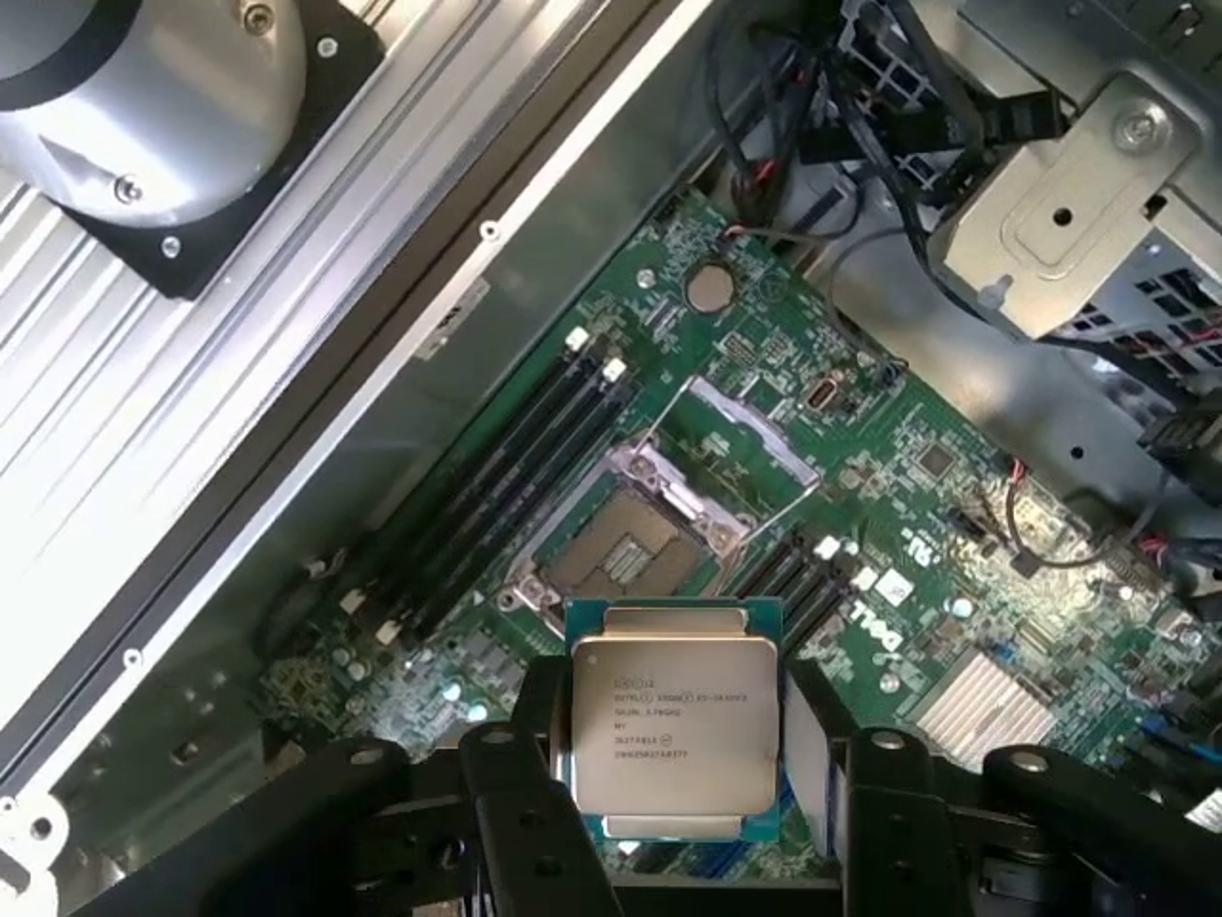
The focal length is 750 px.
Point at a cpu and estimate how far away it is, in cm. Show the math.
Position in the image: (673, 736)
Edges: (664, 837), (668, 598)
Size in the image = √((668 − 664)² + (837 − 598)²) = 239 px
True size ≈ 4.3 cm
Depth = focal length × true size / size in the image = 750 × 4.3 / 239 = 13.5 cm
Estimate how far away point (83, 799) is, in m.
0.202
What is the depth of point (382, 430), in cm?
24.9
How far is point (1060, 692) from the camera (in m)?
0.319
